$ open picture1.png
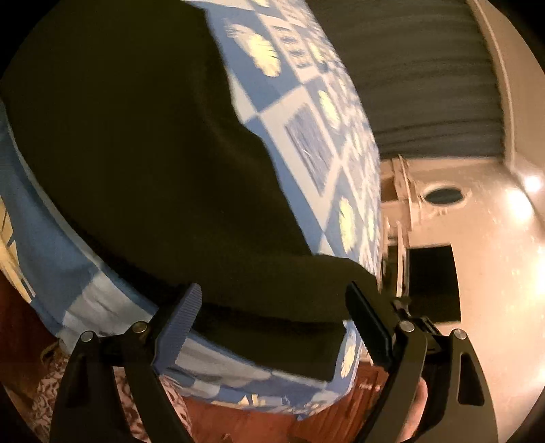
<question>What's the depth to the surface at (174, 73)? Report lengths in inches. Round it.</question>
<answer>5 inches.</answer>
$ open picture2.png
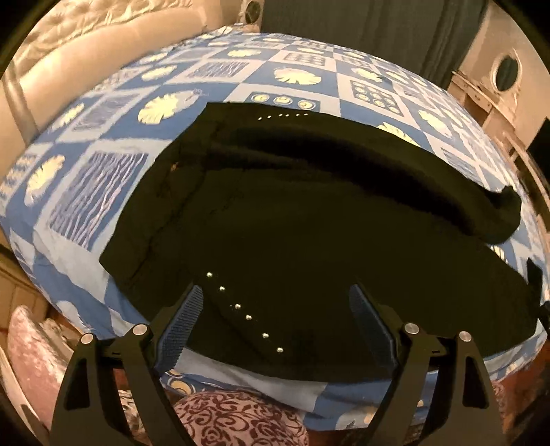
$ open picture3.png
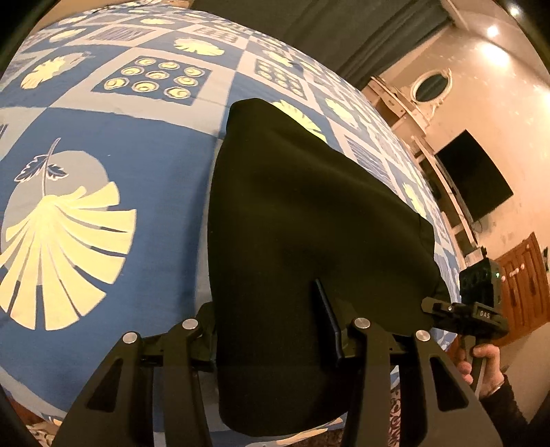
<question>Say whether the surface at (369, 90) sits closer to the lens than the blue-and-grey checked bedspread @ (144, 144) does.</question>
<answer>No.</answer>
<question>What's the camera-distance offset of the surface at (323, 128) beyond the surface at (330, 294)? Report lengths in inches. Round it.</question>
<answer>10 inches.</answer>
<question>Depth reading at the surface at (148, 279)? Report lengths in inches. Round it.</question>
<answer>4 inches.</answer>
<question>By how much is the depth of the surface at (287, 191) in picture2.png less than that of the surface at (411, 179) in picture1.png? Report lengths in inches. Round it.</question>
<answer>89 inches.</answer>
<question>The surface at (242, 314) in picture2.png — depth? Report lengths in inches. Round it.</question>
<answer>6 inches.</answer>
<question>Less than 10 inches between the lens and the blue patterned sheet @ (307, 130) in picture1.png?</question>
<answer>No.</answer>
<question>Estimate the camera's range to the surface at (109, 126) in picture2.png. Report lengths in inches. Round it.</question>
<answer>12 inches.</answer>
